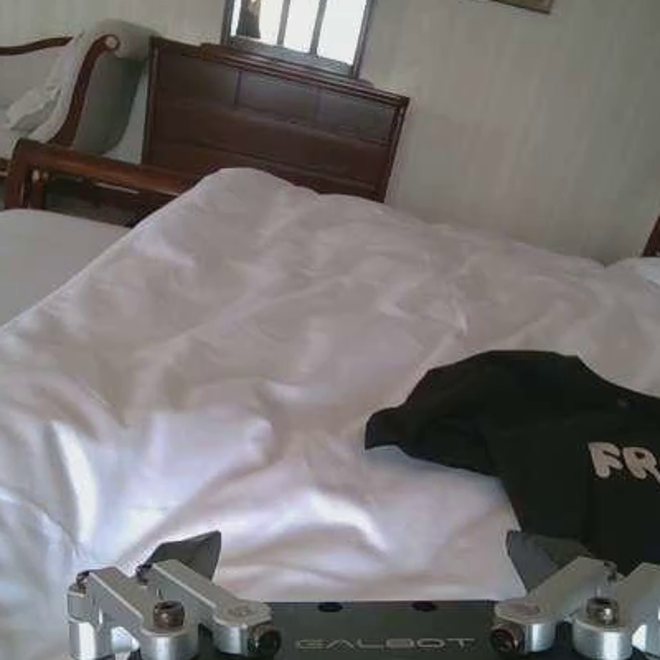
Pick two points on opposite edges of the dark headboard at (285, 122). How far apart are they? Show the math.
Real size ≈ 114.7 cm
Edges: (147, 104), (399, 137)
Size in the image = √((399 − 147)² + (137 − 104)²) = 254 px
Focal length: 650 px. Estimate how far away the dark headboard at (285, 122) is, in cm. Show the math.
Depth = focal length × real size ÷ size in the image = 650 × 114.7 ÷ 254 = 293.5 cm
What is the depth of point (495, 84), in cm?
330.0
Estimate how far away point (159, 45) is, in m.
2.799
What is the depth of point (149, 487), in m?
0.427
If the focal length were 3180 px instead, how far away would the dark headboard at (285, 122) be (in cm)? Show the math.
Depth = focal length × real size ÷ size in the image = 3180 × 114.7 ÷ 254 = 1436.0 cm
